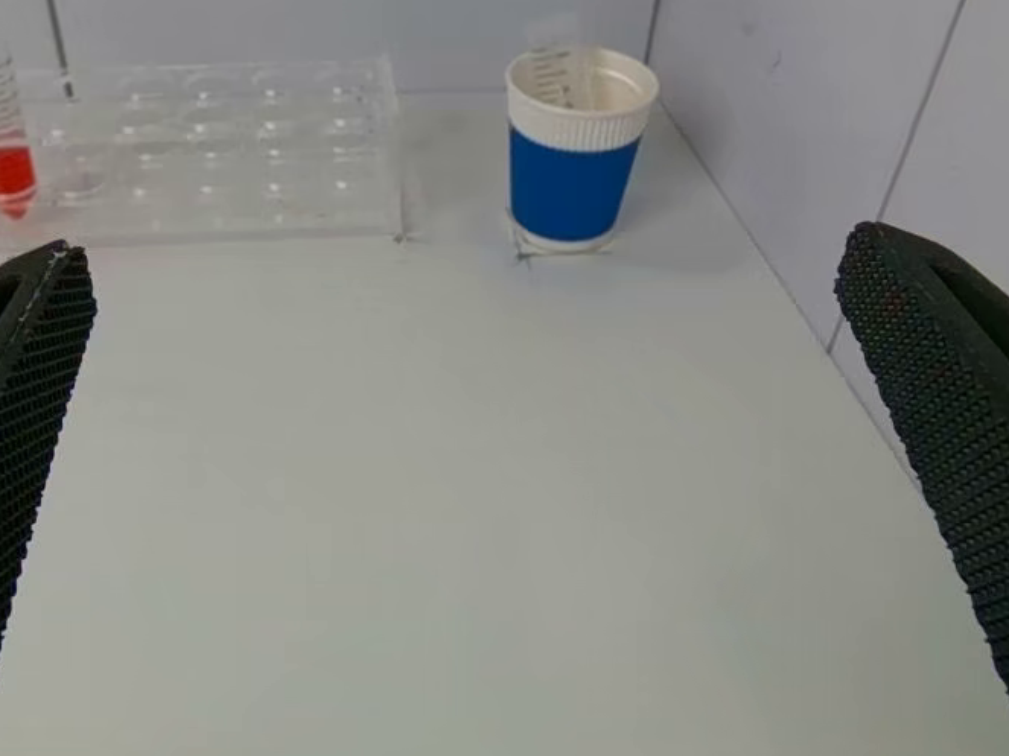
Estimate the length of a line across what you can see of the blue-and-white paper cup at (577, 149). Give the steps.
Actual span ≈ 6.3 cm
Edges: (510, 151), (636, 148)
Span in the image = √((636 − 510)² + (151 − 148)²) = 126 px
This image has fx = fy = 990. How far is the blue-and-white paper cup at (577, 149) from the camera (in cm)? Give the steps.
Distance = focal length × actual span / span in the image = 990 × 6.3 / 126 = 49.5 cm
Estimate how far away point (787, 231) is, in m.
0.514
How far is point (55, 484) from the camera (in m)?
0.411
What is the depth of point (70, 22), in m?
0.637
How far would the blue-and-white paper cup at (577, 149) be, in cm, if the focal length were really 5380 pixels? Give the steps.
Distance = focal length × actual span / span in the image = 5380 × 6.3 / 126 = 269.0 cm
